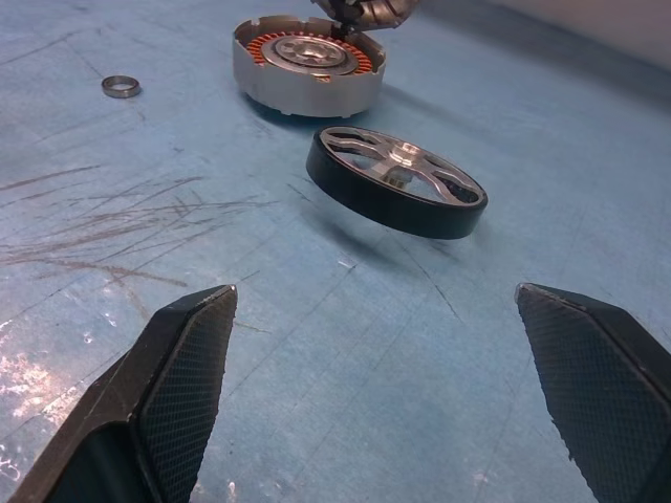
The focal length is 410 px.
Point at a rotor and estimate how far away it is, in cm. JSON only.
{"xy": [396, 191], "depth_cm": 16.0}
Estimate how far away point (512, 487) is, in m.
0.129
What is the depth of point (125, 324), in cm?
14.3
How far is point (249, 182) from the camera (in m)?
0.206
